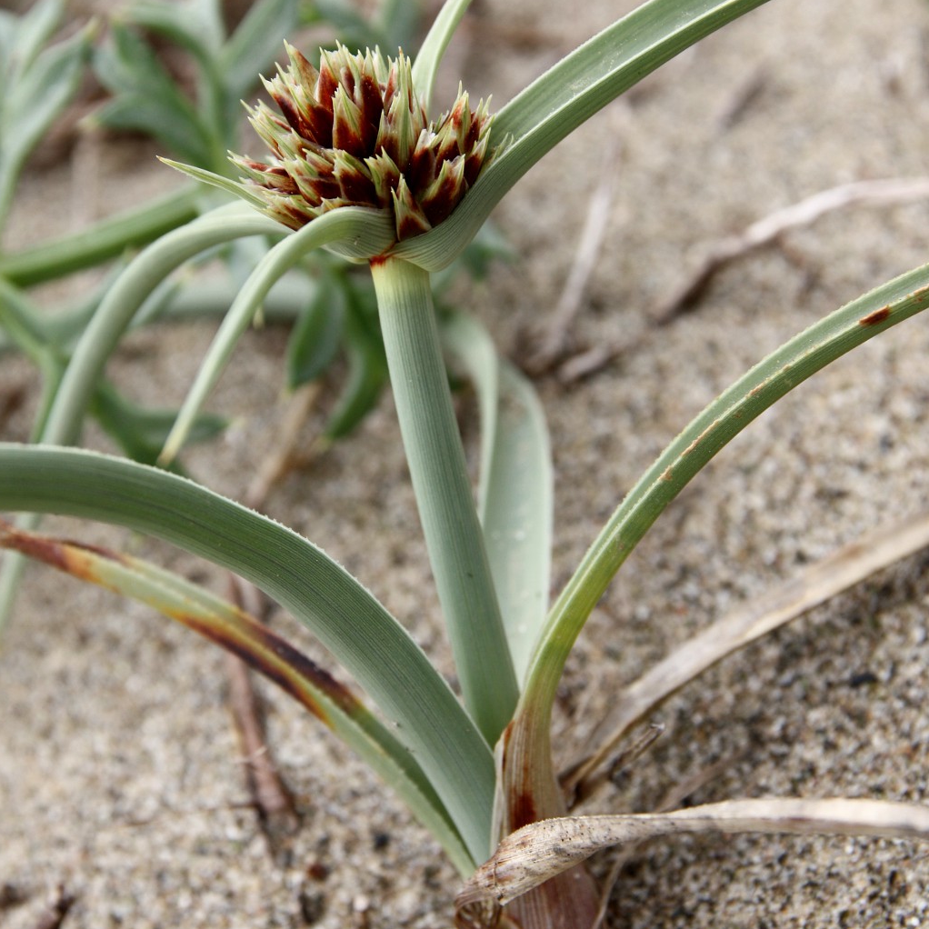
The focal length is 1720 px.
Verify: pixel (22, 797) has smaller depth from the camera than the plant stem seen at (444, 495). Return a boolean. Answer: False
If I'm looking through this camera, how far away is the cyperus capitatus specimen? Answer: 18.4 cm
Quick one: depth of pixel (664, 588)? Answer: 26.3 cm
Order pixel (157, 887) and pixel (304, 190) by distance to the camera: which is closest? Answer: Pixel (304, 190)
